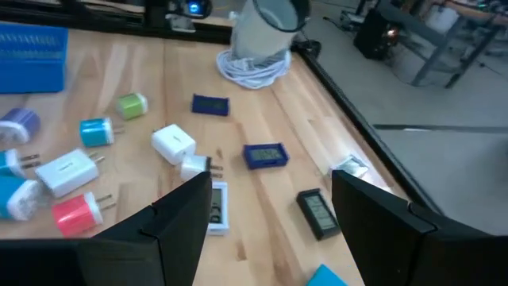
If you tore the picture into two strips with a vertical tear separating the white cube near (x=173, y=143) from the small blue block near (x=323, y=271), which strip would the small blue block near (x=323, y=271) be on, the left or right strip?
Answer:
Right.
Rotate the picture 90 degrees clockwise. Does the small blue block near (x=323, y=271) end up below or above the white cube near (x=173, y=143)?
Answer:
Below.
